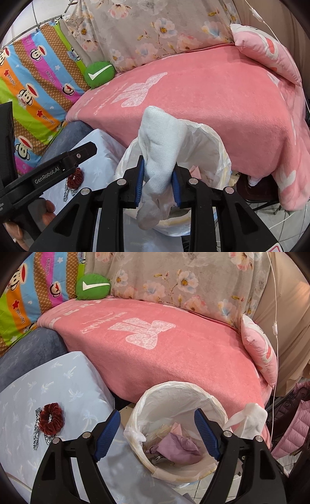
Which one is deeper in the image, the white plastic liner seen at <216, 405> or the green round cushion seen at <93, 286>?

The green round cushion is further away.

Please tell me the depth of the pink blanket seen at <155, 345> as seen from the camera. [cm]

Maybe 37.8 centimetres.

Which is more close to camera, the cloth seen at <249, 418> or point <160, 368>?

It looks like the cloth seen at <249, 418> is nearer.

